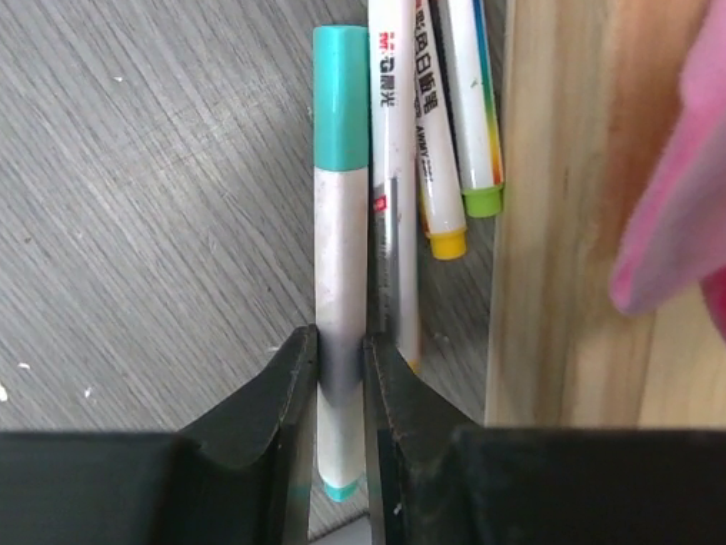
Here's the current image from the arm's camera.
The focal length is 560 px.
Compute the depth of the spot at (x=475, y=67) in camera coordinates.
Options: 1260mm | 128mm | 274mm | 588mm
128mm
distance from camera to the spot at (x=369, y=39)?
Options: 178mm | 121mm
121mm
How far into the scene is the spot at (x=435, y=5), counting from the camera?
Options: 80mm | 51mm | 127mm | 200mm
127mm
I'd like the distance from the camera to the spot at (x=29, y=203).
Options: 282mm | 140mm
140mm
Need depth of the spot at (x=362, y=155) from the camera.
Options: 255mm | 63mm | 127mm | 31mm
127mm
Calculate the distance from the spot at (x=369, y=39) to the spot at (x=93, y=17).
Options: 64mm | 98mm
64mm
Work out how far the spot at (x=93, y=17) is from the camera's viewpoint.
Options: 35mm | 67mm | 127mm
127mm
